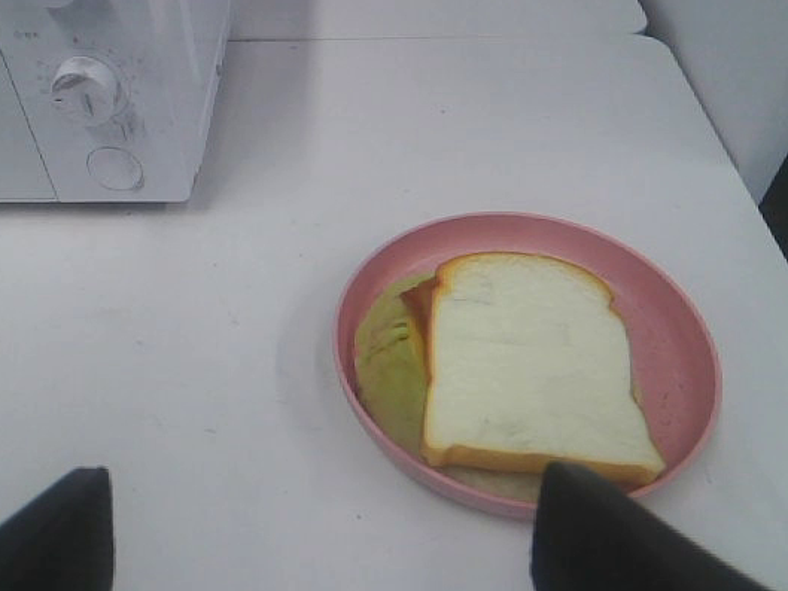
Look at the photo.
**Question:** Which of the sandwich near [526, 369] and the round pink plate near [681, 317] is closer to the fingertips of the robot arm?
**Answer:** Of the round pink plate near [681, 317] and the sandwich near [526, 369], the fingertips are closer to the sandwich.

